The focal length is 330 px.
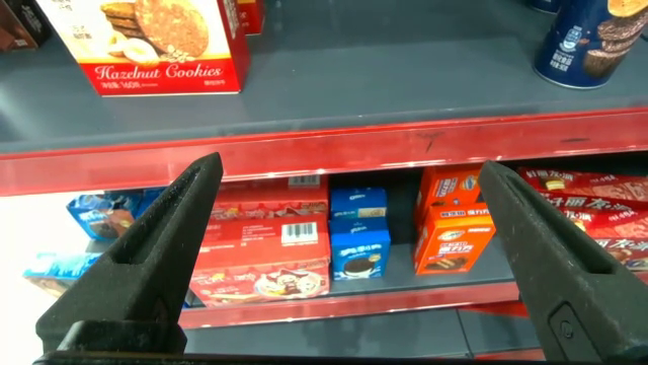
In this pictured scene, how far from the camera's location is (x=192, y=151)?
11.57 inches

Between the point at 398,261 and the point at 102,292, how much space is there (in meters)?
0.630

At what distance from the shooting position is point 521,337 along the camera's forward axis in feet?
2.896

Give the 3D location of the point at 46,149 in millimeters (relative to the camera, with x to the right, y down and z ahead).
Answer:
(-255, -34, 298)

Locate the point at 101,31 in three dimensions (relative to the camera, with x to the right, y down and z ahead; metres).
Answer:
(-0.193, -0.134, 0.282)

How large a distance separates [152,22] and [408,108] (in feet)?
0.770

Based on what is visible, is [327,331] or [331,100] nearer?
[331,100]

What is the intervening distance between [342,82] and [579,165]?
22.08 inches

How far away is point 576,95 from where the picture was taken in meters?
0.309

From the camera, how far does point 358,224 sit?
0.567 metres

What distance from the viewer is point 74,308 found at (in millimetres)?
69

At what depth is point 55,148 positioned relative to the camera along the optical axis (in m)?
0.298

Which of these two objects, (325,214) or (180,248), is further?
(325,214)

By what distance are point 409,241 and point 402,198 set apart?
0.101 m

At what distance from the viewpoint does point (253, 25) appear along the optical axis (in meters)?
0.386

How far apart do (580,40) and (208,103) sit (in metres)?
0.351

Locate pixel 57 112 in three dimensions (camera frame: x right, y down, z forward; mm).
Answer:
(-264, -73, 322)

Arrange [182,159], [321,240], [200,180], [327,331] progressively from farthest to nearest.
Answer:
[327,331]
[321,240]
[182,159]
[200,180]

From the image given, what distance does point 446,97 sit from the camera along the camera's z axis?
0.314 metres

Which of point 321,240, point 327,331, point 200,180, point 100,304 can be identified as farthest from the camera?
point 327,331

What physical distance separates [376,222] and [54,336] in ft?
1.728

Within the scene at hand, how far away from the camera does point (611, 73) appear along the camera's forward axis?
1.027ft
